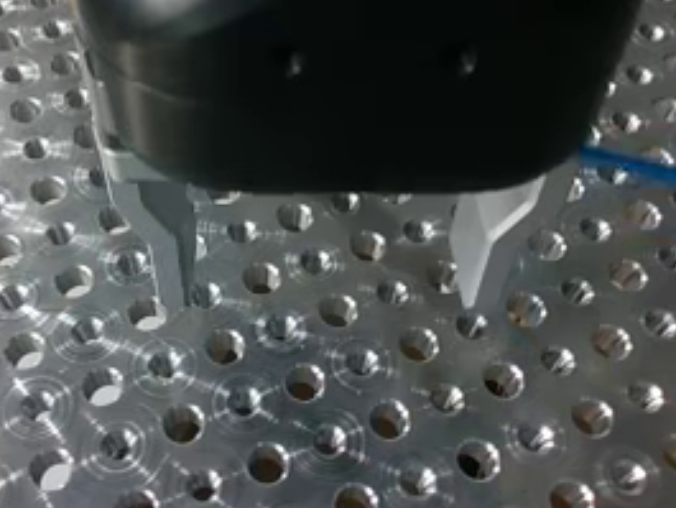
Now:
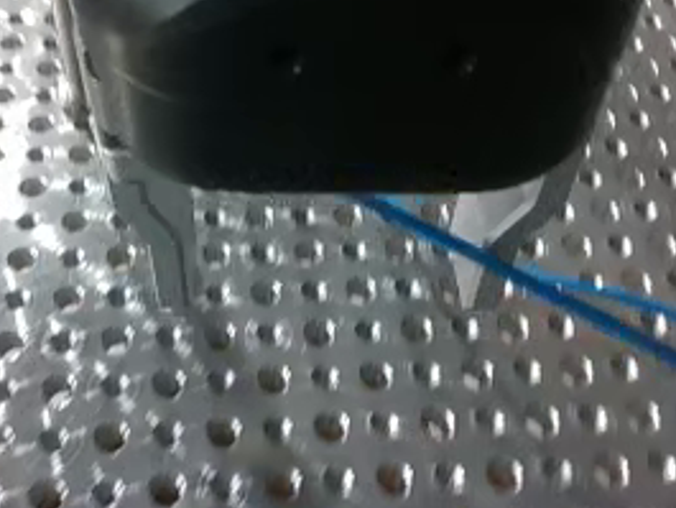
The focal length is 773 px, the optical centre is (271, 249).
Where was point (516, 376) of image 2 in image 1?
out of view
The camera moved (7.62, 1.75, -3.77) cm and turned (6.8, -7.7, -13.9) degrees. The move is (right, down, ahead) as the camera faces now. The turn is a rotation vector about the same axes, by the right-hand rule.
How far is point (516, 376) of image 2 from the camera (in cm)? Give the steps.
Same point in image 1: out of view, so can't triangulate
Depth ≈ 21.5 cm
